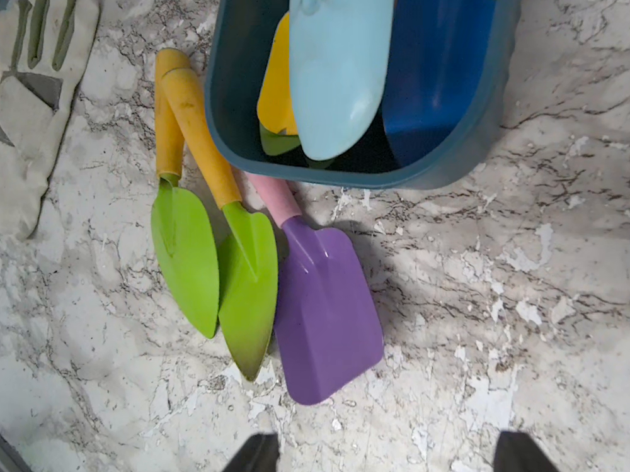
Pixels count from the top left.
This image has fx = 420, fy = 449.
Which is horizontally closer to the right edge of the image, the blue shovel at column 441, row 21 or the purple shovel at column 328, row 325?

the blue shovel

Suppose the image were accidentally flipped horizontally. Would the purple shovel at column 328, row 325 then show up to the left or right of the blue shovel at column 441, row 21?

right

With a dark bar growing down from the image's top, would the narrow green shovel at column 248, row 259 stay uncovered longer than the blue shovel at column 441, row 21?

yes

